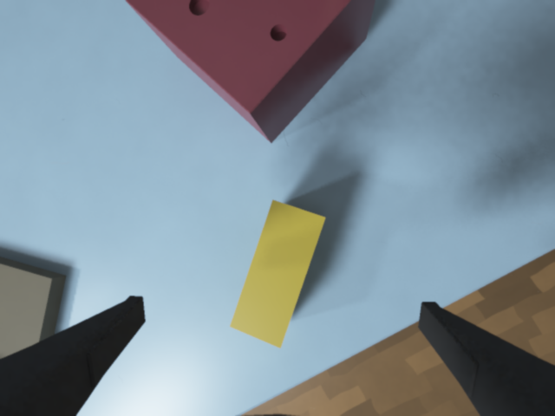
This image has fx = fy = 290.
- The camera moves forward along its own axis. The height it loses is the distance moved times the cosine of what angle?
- 9°
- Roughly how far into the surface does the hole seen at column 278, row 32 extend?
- 0.5 cm
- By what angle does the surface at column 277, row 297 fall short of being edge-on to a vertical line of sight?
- 90°
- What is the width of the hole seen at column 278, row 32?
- 0.7 cm
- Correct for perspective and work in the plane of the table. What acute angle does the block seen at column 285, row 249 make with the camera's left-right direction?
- 71°
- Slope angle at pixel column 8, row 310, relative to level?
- 0°
